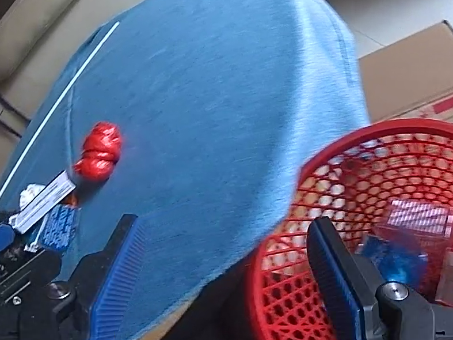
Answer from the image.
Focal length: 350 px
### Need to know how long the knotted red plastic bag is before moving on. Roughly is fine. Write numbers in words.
eight centimetres

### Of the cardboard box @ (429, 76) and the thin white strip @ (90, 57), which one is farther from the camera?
the thin white strip

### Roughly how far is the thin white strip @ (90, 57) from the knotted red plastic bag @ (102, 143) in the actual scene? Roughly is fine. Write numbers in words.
forty-nine centimetres

